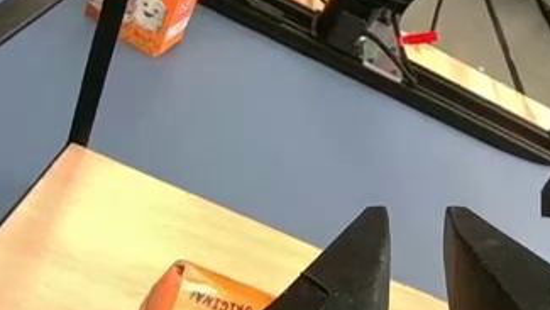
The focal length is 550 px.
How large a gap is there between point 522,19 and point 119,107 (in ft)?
13.949

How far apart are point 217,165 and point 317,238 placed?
0.309ft

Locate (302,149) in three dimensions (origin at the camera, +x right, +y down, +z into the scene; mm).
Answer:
(26, -5, 493)

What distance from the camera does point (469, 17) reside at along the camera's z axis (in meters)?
3.506

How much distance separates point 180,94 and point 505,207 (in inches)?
13.54

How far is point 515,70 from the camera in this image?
3.168 m

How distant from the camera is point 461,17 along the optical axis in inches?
135.31

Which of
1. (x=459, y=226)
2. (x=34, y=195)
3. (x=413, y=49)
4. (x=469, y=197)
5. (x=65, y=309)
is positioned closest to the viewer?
(x=459, y=226)

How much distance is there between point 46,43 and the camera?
18.18 inches

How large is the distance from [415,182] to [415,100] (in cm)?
13.6

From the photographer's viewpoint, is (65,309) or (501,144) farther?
(501,144)

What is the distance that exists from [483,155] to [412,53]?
181 mm

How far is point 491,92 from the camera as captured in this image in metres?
0.760

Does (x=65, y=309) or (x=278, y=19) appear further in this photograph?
(x=278, y=19)

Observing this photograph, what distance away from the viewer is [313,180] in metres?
0.470

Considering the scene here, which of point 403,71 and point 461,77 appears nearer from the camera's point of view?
point 403,71

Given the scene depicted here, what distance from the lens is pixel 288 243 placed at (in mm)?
348

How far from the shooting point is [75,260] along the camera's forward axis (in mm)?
291

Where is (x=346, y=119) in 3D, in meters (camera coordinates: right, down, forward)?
(0.073, -0.036, 0.554)

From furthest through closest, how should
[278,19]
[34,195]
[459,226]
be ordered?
1. [278,19]
2. [34,195]
3. [459,226]

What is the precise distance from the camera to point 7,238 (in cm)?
28.6

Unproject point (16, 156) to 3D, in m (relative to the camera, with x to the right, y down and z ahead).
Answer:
(-0.156, 0.001, 0.374)

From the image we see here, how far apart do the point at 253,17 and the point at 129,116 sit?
0.219 meters
